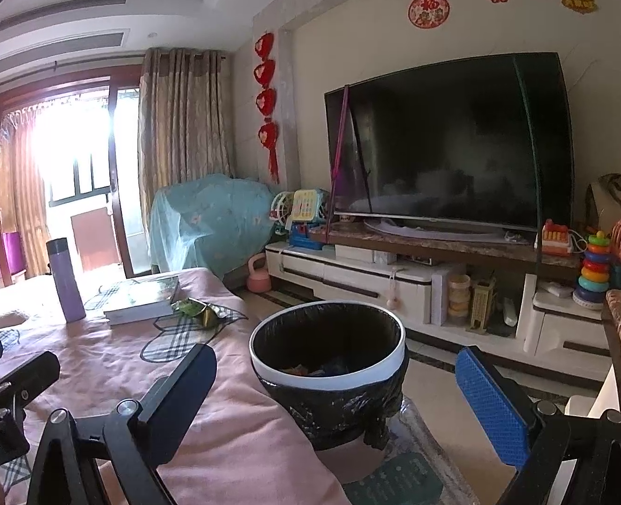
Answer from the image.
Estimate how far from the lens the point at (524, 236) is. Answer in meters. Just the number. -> 0.917
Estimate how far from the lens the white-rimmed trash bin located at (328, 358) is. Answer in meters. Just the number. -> 0.448
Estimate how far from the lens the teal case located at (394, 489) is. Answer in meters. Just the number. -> 0.320
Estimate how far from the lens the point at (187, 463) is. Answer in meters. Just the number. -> 0.190
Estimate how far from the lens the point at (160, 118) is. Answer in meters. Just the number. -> 2.173
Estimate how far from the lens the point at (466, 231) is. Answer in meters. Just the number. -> 1.092
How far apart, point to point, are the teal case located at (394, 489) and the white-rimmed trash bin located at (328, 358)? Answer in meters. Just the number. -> 0.251
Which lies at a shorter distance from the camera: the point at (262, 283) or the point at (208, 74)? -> point at (262, 283)
